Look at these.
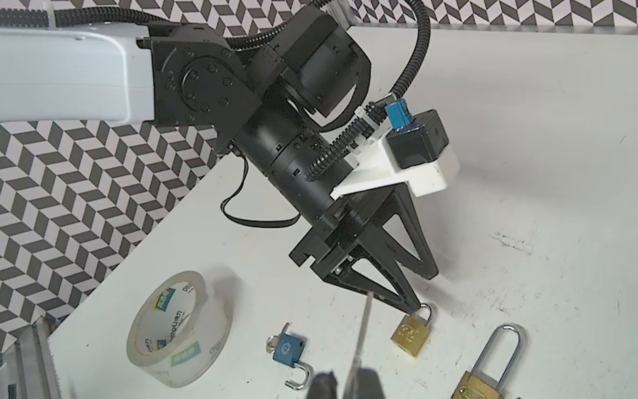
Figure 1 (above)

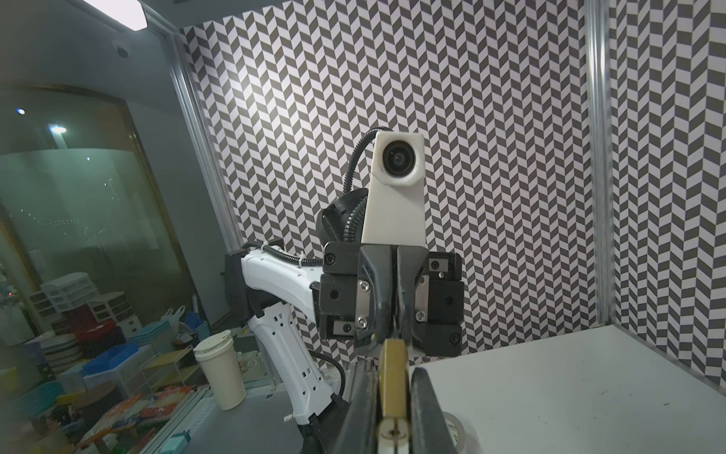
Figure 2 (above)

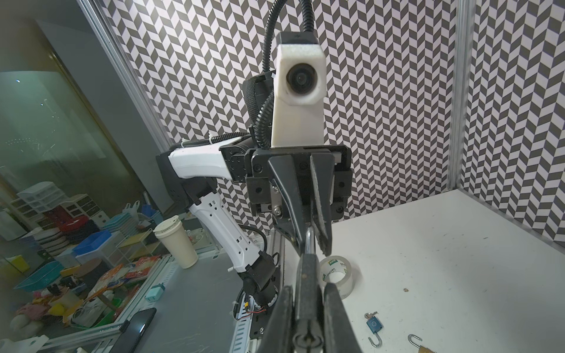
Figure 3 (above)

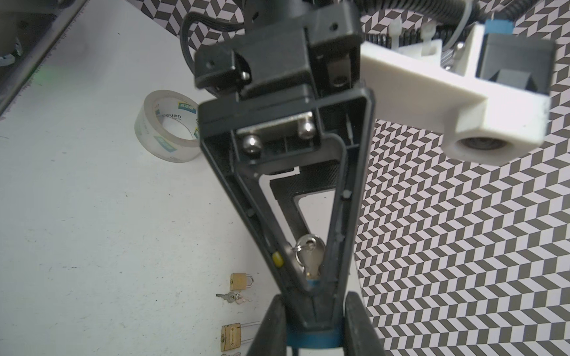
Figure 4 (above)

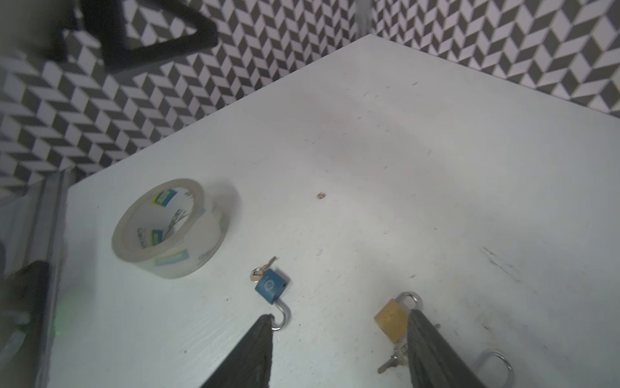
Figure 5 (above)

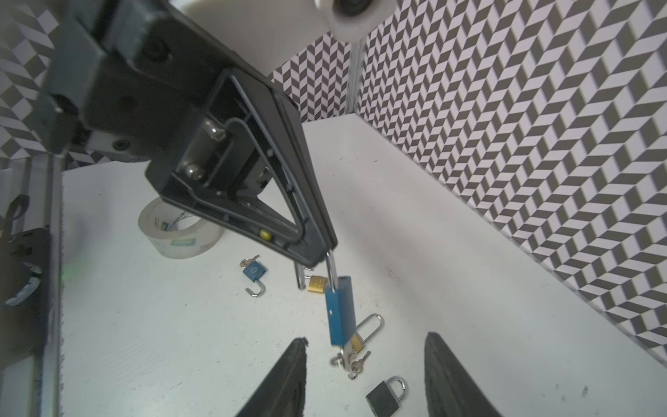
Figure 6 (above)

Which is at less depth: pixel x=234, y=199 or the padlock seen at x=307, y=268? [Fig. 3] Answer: padlock seen at x=307, y=268
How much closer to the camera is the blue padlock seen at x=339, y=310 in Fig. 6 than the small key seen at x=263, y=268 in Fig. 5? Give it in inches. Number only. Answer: 5.2
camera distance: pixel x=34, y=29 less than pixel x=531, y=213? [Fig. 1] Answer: yes
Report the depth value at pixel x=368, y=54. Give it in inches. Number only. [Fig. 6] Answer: 27.6
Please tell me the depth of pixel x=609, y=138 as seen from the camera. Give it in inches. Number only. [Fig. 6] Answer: 14.3
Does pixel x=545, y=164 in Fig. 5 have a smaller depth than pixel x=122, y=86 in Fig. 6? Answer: no
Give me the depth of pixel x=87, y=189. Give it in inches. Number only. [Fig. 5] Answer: 14.6
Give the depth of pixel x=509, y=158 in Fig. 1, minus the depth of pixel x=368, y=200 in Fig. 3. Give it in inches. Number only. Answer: -14.4
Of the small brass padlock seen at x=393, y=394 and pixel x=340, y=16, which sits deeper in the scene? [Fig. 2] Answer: pixel x=340, y=16
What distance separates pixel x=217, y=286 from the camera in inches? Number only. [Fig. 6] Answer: 13.9
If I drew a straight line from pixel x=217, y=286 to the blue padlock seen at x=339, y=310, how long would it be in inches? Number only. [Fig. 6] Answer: 12.8
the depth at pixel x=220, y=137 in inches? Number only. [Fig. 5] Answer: 15.6
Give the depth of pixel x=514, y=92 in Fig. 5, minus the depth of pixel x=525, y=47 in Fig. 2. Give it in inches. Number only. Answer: -10.7
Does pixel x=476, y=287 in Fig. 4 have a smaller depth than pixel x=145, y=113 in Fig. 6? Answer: no
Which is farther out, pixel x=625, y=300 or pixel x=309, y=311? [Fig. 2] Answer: pixel x=625, y=300
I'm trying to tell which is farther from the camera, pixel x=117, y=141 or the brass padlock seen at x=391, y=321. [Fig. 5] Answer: pixel x=117, y=141
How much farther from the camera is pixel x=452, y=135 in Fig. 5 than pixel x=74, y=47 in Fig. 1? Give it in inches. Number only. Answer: 1.6
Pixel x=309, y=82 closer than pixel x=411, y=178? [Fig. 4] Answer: yes
